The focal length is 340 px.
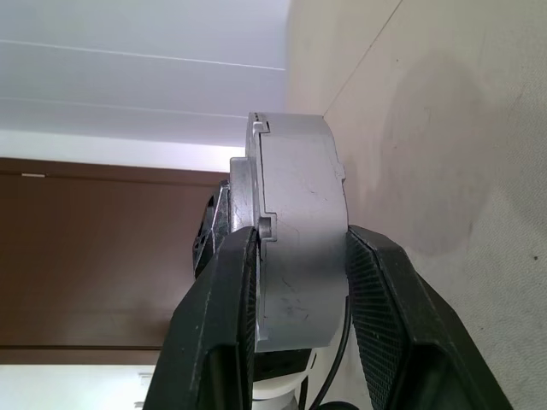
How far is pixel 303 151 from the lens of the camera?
0.10m

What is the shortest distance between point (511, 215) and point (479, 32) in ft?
0.26

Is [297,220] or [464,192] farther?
[464,192]

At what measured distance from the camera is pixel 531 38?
0.12m

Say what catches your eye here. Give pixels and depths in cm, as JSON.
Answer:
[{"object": "motor housing", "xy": [300, 214], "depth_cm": 9.4}]

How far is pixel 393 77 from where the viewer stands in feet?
0.72

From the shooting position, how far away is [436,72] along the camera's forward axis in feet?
0.56

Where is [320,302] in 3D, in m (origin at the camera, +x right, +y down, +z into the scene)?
(0.015, 0.029, 0.099)

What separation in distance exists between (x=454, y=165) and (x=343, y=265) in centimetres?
9.2

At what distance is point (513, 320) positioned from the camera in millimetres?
115

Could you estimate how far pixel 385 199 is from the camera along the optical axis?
22.0 cm

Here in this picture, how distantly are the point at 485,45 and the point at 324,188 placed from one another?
101 mm

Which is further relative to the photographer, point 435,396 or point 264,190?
point 264,190

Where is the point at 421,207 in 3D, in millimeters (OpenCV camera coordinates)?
(81, 1, 178)

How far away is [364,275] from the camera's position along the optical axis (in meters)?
0.08

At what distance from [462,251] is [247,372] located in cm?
11.8

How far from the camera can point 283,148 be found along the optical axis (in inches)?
4.13

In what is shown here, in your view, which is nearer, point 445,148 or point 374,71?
point 445,148
